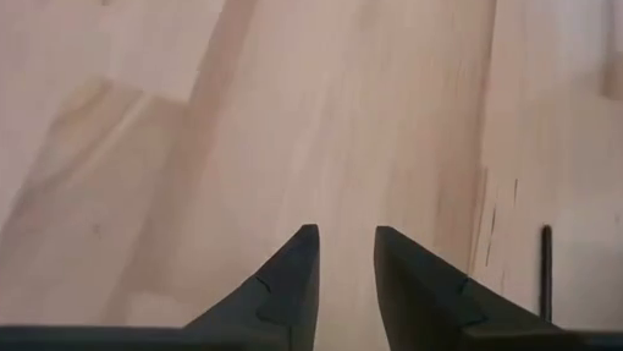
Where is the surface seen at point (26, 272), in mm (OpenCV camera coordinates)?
(-103, 35, 142)

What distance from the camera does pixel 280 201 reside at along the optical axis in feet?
0.551

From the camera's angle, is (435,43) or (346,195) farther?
(435,43)

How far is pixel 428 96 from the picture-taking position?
0.199m

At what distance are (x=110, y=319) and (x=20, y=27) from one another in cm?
12.7

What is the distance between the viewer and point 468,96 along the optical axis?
0.670 feet

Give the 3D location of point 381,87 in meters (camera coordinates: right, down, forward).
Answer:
(0.034, -0.043, 0.195)

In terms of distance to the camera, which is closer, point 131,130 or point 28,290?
point 28,290

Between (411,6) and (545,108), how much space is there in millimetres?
90

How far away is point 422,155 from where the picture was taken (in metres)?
0.188

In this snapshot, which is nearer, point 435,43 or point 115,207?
point 115,207

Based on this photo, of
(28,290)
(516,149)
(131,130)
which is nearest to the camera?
(28,290)

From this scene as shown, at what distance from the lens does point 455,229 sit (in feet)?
0.590

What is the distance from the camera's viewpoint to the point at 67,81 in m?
0.166

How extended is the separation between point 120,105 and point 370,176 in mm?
111

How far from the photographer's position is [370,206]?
175 mm

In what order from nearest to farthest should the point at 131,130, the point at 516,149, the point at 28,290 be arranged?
the point at 28,290
the point at 131,130
the point at 516,149

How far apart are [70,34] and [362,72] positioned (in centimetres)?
13.0

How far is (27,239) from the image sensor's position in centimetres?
14.5

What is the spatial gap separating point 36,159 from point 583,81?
10.78 inches

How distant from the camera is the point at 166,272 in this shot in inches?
5.94

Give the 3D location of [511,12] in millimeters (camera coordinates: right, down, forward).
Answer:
(114, -93, 228)

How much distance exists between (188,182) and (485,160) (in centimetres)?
14.0
